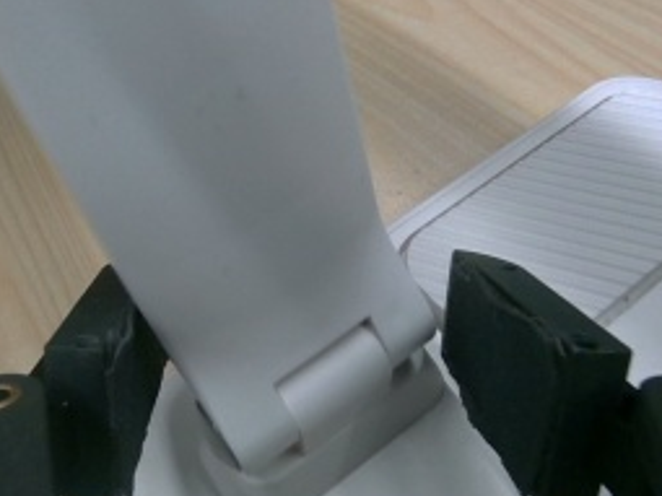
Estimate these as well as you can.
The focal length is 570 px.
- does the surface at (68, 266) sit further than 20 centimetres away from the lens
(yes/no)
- No.
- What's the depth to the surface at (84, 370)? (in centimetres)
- 6.3 centimetres.
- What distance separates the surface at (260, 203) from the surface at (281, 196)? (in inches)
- 0.1 inches.
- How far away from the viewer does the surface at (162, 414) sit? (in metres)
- 0.111 metres.
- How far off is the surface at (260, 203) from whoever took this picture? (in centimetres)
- 7.3 centimetres.
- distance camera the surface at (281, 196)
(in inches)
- 2.9 inches.
